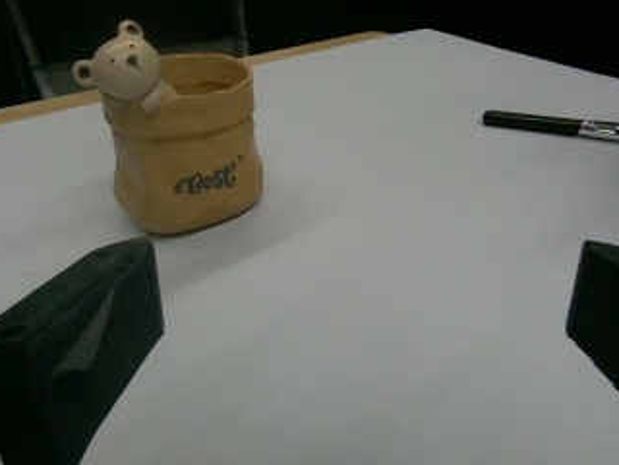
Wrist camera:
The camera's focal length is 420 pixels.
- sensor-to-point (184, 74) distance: 0.247 meters.
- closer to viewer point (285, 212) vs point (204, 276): Point (204, 276).
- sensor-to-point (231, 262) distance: 0.222 meters.
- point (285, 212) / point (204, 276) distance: 0.067 meters.
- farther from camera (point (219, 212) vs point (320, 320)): Point (219, 212).
